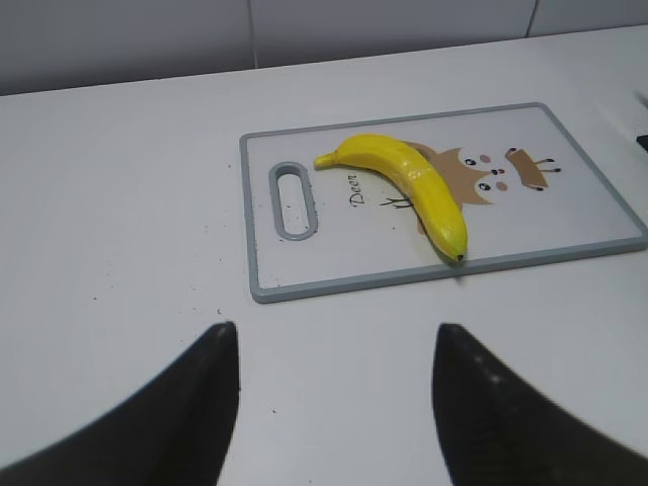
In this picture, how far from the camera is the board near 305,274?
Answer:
~0.434 metres
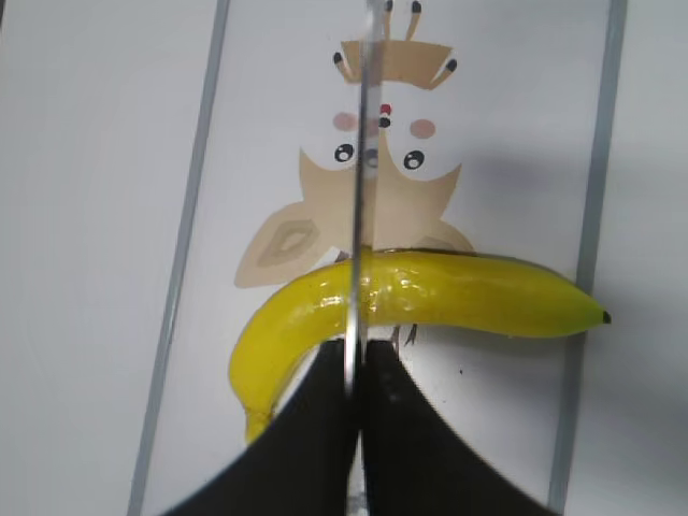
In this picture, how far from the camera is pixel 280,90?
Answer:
~0.290 metres
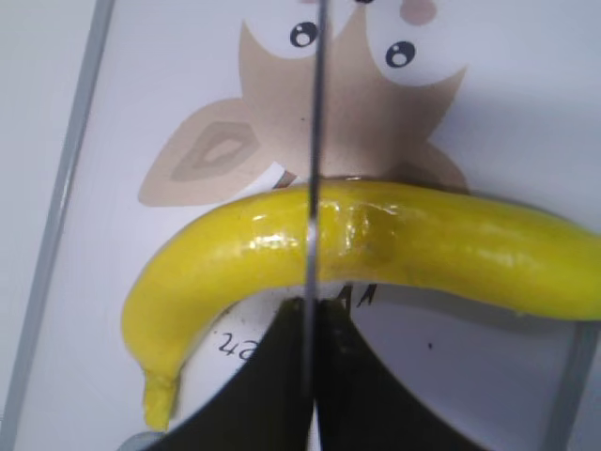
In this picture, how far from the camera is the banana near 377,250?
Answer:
~0.151 metres
